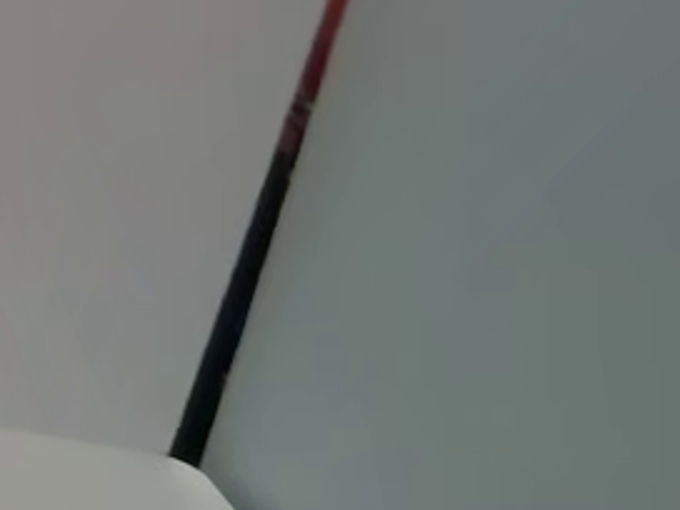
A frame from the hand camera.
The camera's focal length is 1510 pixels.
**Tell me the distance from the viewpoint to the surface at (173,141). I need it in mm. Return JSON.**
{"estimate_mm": 815}

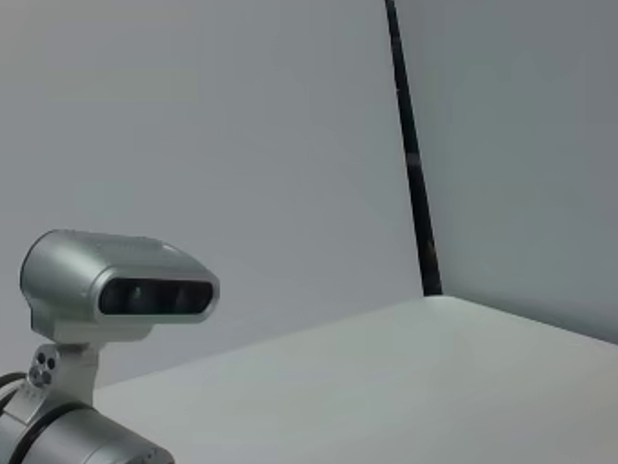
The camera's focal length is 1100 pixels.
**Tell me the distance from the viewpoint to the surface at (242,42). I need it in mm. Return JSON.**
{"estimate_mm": 926}

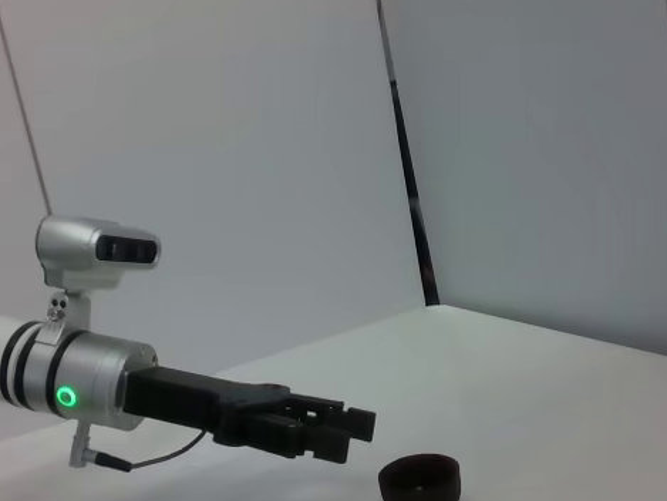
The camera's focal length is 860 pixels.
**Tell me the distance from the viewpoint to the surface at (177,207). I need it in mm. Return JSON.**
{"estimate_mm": 895}

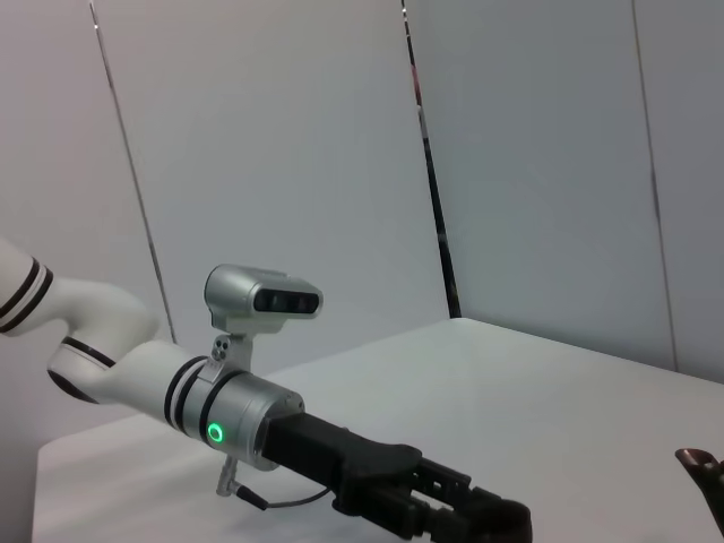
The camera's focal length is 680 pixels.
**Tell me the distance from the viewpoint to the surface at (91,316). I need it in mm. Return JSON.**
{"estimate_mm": 535}

